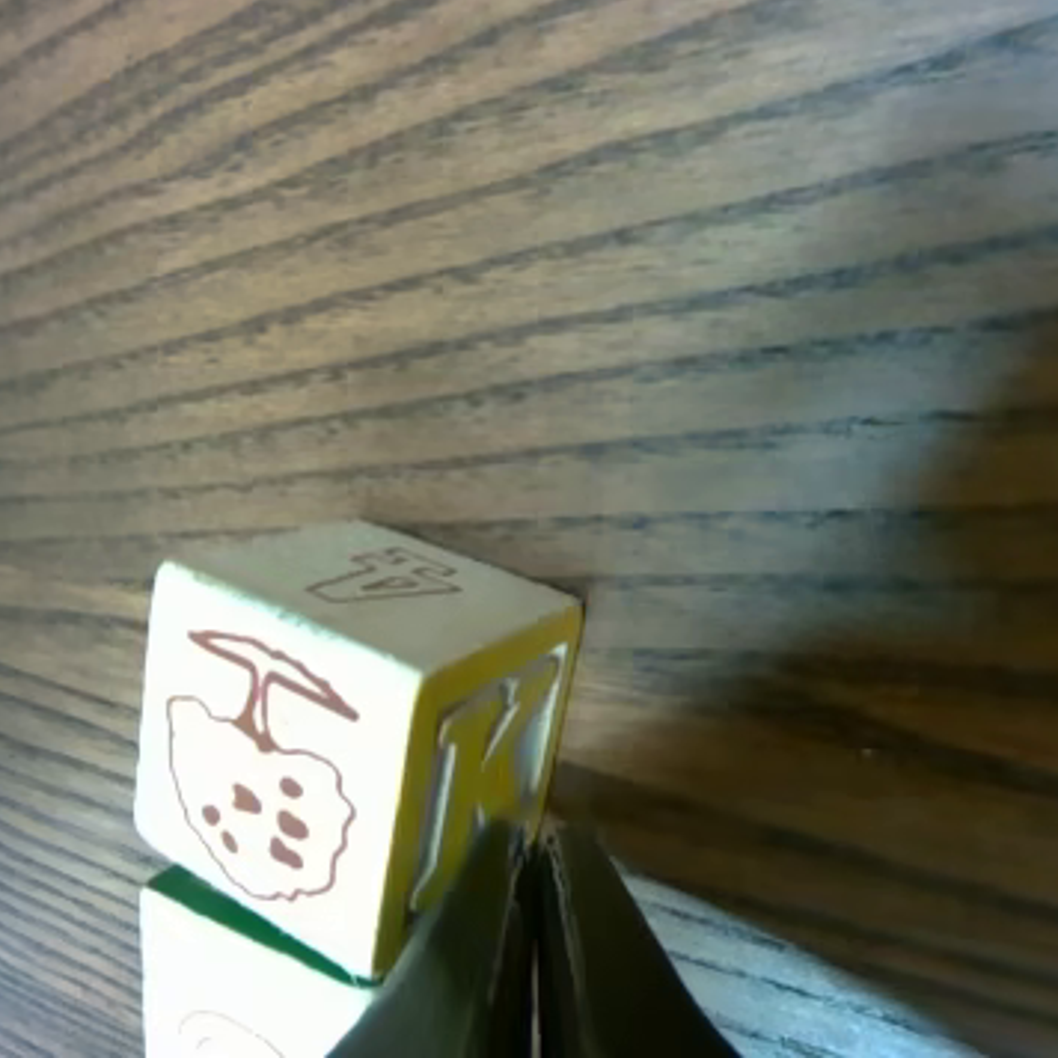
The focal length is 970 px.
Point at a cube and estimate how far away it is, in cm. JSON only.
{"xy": [364, 658], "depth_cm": 7.7}
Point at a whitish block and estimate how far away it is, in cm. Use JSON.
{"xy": [245, 997], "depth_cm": 8.9}
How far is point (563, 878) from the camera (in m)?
0.079
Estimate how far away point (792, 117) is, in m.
0.083
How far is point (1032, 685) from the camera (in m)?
0.080
